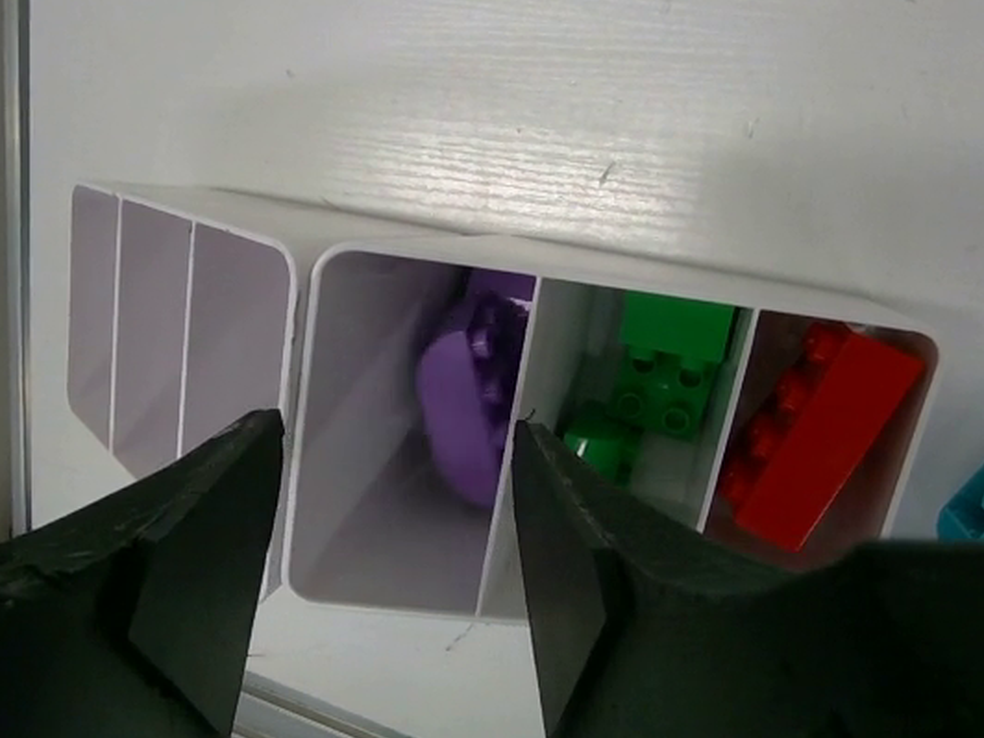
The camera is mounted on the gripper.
- If the two objects switched spots, which would shift left in the camera's view, the red lego at (x=814, y=441) or the purple lego at (x=472, y=398)?
= the red lego
- From this camera angle, which side of the purple lego at (x=472, y=398) should you search to find the red lego at (x=814, y=441): left or right?
= right
